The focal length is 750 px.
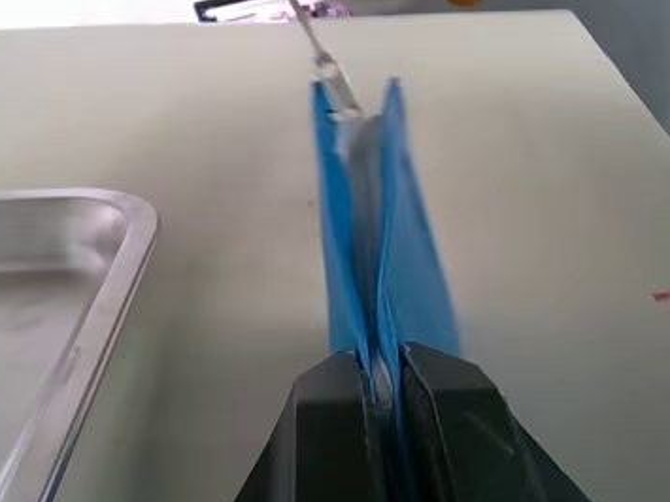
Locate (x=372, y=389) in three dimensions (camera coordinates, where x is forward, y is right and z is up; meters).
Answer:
(0.085, 0.004, -0.016)

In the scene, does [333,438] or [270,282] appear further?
[270,282]

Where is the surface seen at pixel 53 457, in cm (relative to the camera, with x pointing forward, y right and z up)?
(17.4, -6.8, -5.0)

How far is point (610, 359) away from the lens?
0.231 metres

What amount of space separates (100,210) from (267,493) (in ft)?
0.822

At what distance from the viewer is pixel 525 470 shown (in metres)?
0.067

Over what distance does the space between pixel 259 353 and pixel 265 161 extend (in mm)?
169

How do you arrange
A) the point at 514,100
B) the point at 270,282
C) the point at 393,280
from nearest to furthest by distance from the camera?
the point at 393,280 → the point at 270,282 → the point at 514,100

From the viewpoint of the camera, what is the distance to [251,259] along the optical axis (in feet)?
0.971

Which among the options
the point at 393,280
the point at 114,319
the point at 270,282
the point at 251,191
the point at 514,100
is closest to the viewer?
the point at 393,280

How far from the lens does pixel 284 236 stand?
1.027 ft

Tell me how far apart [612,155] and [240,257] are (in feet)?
0.646

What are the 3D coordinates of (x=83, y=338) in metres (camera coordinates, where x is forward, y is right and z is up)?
(0.215, -0.074, -0.026)

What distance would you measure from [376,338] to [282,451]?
29 mm

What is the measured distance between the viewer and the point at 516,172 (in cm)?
36.3

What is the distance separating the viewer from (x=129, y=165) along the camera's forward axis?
1.303ft

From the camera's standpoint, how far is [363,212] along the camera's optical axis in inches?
4.97

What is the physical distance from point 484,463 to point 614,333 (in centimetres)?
19.2

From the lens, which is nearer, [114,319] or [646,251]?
[114,319]

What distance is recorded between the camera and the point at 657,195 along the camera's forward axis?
13.12 inches

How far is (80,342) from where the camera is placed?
21.4 cm

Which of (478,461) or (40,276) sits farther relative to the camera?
(40,276)

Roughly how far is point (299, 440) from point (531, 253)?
0.236 meters
